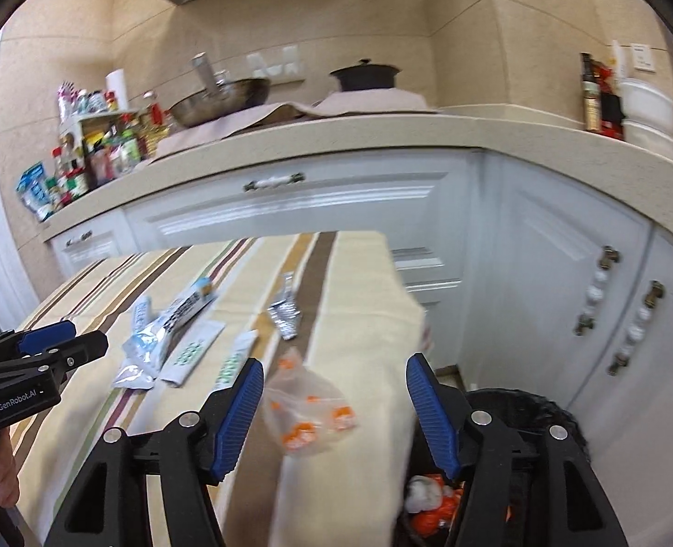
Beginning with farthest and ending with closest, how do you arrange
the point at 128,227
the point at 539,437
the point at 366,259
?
the point at 128,227 → the point at 366,259 → the point at 539,437

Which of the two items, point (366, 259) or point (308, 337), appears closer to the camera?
point (308, 337)

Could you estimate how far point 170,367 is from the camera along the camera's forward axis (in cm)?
21.8

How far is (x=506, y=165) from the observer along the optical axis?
41.9 centimetres

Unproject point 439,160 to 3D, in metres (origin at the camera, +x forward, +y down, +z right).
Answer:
(0.500, -0.223, 0.201)

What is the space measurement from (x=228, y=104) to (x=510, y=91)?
2.275 ft

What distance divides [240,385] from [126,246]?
27.53 inches

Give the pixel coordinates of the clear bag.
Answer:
(310, 414)

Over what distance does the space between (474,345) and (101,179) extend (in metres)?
1.123

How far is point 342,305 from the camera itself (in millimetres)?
277

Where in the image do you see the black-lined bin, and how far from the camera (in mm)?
(529,411), 307 mm

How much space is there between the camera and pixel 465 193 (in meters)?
0.536

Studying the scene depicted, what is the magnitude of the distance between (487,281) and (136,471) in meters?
0.652

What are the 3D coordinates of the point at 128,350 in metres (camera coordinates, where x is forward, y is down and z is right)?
(0.206, 0.069, -0.195)

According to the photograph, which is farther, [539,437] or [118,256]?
[118,256]

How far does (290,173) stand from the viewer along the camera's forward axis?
0.511m

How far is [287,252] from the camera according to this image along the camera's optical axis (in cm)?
40.7

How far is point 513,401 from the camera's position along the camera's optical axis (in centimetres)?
32.6

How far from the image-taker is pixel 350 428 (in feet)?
0.524
